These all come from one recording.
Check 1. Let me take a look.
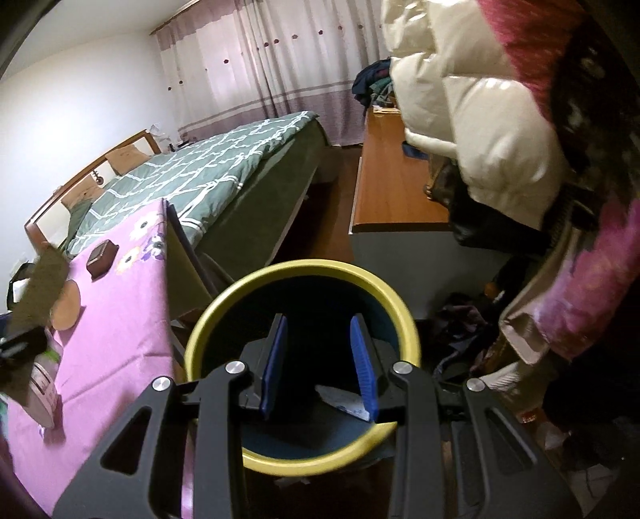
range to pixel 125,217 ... 1077 mm
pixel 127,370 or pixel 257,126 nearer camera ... pixel 127,370
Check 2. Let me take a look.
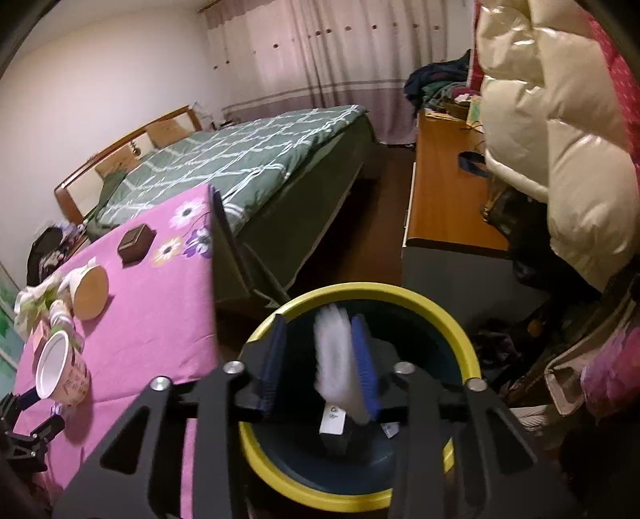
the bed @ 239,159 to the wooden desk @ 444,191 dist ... 989 mm
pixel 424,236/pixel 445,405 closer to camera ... pixel 445,405
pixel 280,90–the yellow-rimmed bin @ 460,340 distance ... 3198 mm
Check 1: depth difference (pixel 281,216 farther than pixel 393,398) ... 1110 mm
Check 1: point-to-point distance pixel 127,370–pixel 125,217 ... 1341 mm
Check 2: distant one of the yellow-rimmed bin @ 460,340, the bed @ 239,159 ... the bed
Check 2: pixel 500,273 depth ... 441 mm
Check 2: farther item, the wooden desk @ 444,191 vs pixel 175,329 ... the wooden desk @ 444,191
